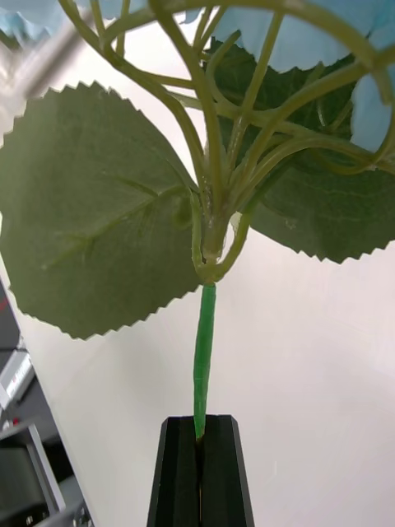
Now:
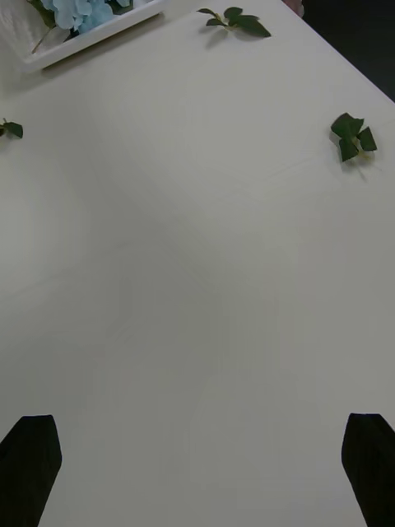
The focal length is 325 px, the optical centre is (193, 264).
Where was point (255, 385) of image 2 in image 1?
out of view
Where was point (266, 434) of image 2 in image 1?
out of view
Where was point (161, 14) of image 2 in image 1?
out of view
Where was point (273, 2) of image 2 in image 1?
out of view
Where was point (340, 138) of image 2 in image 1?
out of view
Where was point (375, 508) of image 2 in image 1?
on the gripper
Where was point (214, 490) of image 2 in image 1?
out of view
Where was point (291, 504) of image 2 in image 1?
out of view
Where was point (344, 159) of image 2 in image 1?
out of view
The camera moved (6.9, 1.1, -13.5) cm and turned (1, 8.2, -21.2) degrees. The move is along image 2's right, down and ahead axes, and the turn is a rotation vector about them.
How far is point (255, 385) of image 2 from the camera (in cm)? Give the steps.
In image 1: out of view, so can't triangulate
Depth ≈ 36.2 cm
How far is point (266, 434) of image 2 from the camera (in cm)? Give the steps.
In image 1: out of view, so can't triangulate
Depth ≈ 34.1 cm
